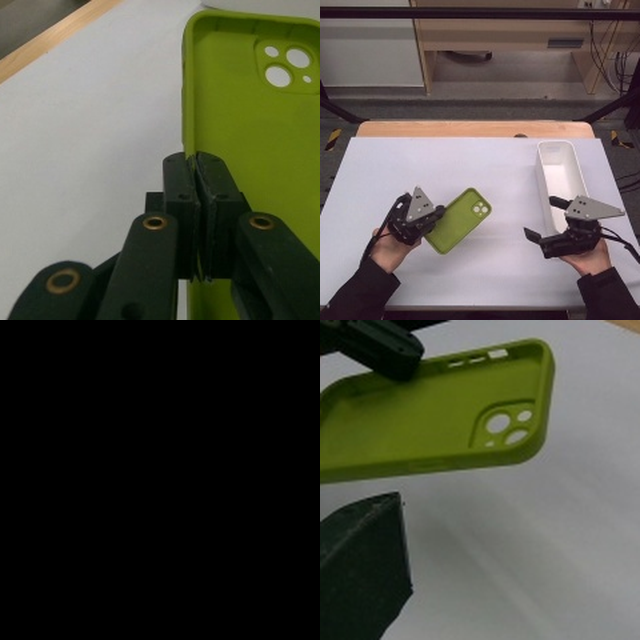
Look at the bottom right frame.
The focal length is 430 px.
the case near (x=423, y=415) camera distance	10 in.
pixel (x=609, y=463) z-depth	13 in.
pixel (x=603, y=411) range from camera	15 in.
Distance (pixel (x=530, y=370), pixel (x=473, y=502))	5 in.
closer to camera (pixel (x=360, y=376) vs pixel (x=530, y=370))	Pixel (x=530, y=370).
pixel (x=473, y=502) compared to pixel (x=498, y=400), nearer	Pixel (x=498, y=400).
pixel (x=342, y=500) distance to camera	14 in.
